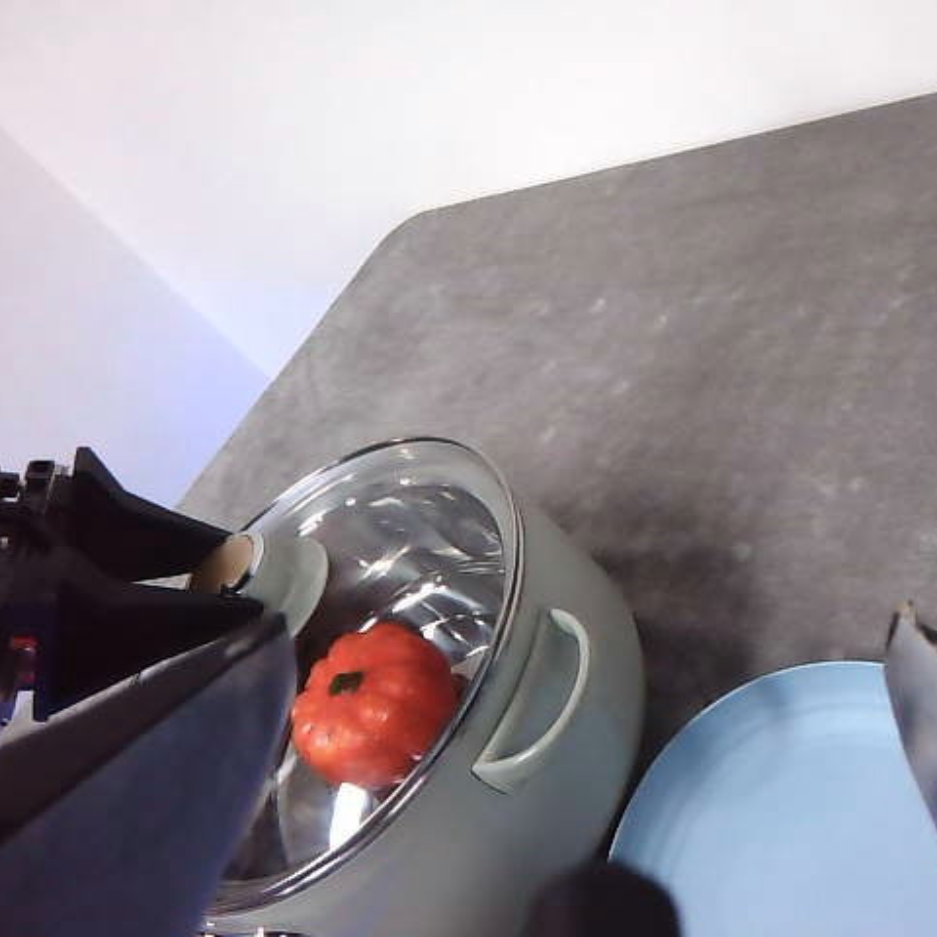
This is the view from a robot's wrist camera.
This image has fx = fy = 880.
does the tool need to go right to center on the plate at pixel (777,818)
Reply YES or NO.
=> YES.
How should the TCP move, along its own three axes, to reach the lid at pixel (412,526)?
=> 3.9 inches to the left, 5.5 inches down and 13.2 inches forward.
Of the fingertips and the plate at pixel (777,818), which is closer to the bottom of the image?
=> The plate at pixel (777,818).
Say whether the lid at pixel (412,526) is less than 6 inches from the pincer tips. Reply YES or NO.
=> NO.
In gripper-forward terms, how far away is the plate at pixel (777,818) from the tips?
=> 7.5 inches.
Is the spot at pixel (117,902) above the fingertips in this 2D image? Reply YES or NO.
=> NO.
